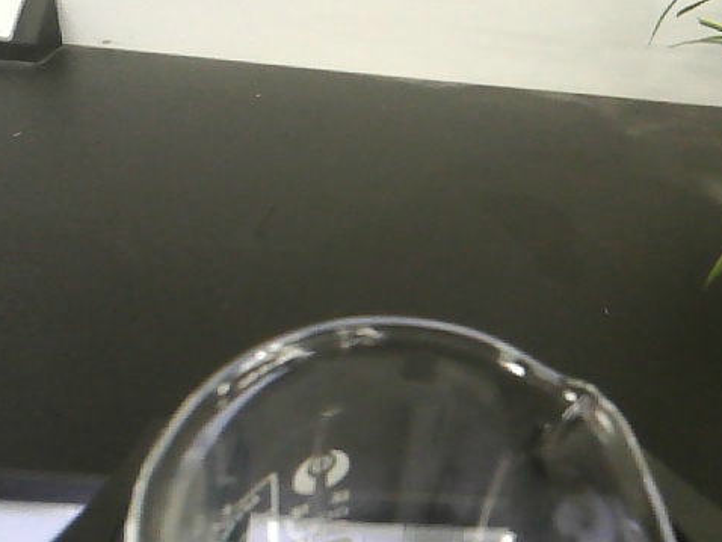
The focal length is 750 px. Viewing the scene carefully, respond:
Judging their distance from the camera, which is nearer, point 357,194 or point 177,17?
point 357,194

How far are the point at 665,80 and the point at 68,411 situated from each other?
932mm

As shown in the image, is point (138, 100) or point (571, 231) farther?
point (138, 100)

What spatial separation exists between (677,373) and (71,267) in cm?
46.7

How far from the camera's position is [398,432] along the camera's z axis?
11.3 centimetres

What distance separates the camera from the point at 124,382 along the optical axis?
490mm

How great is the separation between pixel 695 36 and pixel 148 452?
111.4 cm

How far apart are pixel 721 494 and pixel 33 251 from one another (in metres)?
0.53

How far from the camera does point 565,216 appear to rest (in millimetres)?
746

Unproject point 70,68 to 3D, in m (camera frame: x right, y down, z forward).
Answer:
(-0.369, -0.257, 0.970)

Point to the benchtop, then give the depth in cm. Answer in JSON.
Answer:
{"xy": [277, 210], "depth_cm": 70.0}

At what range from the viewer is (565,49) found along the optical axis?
1.04 metres

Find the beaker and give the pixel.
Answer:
[407, 505]

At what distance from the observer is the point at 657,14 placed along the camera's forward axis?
1019 mm

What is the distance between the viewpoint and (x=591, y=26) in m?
1.03

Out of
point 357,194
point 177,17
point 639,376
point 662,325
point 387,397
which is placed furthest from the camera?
point 177,17

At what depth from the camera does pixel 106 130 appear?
0.81 metres

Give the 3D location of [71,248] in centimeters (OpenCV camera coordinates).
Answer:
(-23.4, -1.8, 61.6)

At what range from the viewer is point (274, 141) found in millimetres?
835
